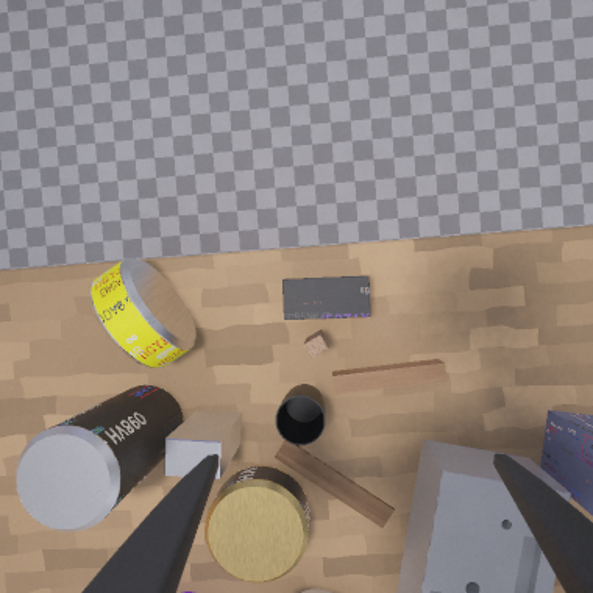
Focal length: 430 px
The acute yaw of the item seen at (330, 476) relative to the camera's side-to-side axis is 33°.
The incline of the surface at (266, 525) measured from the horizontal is 0°.
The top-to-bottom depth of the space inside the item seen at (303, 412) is 0.05 m.
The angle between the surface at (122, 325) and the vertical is 82°.
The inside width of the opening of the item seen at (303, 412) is 0.04 m.
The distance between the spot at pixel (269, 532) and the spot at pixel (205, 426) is 0.10 m.
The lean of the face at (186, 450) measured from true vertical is 90°.
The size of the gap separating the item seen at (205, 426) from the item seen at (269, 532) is 0.02 m.
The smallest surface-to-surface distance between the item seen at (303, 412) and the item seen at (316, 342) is 0.03 m.
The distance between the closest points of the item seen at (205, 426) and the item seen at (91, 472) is 0.01 m.
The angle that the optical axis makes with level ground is 85°.
